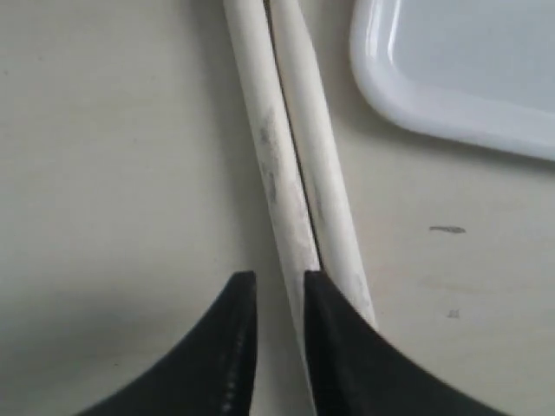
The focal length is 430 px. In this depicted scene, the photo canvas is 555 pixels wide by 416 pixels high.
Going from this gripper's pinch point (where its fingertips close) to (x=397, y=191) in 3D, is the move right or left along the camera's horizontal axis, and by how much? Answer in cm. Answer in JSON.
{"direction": "right", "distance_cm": 4.3}

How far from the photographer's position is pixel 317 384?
0.096m

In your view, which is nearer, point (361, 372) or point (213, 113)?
point (361, 372)

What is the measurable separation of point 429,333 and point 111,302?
0.114 m

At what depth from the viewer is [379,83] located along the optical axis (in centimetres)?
15.2

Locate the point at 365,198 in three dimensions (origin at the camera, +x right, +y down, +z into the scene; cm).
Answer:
(3.3, 0.4, 15.6)

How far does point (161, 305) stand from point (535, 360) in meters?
0.140

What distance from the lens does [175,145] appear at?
0.493 ft

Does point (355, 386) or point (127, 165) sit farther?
point (127, 165)

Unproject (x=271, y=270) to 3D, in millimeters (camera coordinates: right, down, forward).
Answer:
(-1, 30, 153)

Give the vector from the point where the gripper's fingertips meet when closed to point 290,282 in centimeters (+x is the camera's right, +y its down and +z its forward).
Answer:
(0.4, 0.2, 3.3)

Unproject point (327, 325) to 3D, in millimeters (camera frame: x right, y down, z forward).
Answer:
(10, 28, 86)

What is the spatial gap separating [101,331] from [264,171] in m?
0.079

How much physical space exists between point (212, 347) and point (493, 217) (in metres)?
0.125

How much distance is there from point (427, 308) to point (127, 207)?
0.373 feet

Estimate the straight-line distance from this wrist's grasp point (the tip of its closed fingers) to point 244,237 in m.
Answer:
0.038

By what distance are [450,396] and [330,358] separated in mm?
22

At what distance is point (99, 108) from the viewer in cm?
14.8

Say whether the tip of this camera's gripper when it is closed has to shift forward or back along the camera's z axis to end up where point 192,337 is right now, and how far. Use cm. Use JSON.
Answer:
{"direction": "back", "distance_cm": 3.7}

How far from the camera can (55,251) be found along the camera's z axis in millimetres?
146

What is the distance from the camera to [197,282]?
0.494 feet

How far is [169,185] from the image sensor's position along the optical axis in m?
0.150

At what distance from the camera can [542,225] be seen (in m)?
0.162

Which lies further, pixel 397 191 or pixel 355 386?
pixel 397 191

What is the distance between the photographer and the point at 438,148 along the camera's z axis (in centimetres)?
15.9
